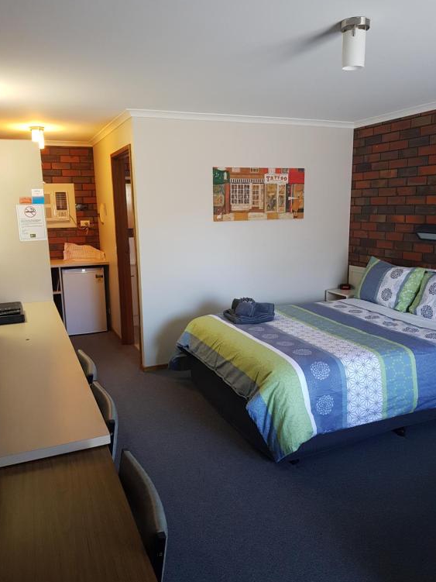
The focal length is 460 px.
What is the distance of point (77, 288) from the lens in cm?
543

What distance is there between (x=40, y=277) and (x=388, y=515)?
2773 millimetres

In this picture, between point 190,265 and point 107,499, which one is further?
point 190,265

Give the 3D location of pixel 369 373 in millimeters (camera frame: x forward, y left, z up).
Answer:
(2873, -956, -517)

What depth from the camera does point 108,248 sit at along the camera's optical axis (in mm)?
5486

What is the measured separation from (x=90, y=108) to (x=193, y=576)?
3.46 m

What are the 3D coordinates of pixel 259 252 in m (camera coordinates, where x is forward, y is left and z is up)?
(4.69, -0.43, 0.40)

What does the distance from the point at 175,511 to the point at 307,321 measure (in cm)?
184

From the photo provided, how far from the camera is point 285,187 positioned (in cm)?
468

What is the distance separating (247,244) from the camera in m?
4.61

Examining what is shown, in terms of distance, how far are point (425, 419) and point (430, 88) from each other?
2423mm

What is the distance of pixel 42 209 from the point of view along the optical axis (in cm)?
332

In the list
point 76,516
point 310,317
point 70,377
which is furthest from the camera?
point 310,317

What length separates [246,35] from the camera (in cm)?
219

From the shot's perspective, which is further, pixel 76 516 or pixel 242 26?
pixel 242 26

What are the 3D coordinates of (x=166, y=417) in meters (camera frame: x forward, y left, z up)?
(3.50, 0.40, -0.97)

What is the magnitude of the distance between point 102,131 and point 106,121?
1.80ft

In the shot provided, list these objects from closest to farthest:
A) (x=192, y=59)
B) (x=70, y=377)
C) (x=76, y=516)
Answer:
(x=76, y=516)
(x=70, y=377)
(x=192, y=59)

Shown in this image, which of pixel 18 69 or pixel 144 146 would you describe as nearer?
pixel 18 69

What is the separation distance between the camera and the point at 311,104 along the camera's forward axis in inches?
151

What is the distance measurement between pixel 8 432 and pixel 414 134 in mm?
4066

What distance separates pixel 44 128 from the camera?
4.70 meters

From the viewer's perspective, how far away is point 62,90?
3.18m
